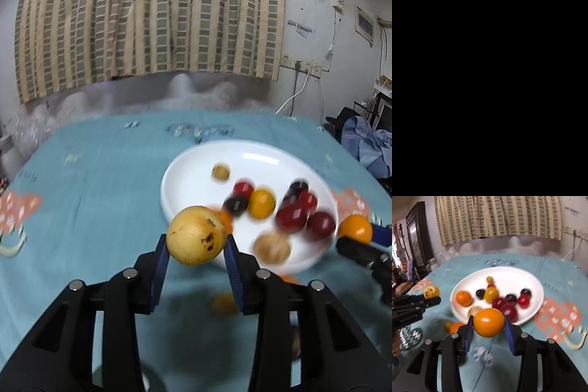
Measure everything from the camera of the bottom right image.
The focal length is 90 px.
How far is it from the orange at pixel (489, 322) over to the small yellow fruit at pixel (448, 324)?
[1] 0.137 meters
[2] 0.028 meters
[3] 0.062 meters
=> [1] 0.137 meters
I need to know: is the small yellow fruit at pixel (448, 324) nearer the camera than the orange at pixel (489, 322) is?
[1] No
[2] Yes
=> [1] No
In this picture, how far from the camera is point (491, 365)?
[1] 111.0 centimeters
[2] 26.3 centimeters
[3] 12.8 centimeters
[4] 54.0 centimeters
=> [3] 12.8 centimeters
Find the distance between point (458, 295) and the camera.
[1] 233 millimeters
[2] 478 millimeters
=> [1] 233 millimeters
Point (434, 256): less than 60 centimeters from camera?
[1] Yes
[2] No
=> [2] No
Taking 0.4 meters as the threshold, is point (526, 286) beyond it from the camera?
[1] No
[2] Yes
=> [1] No
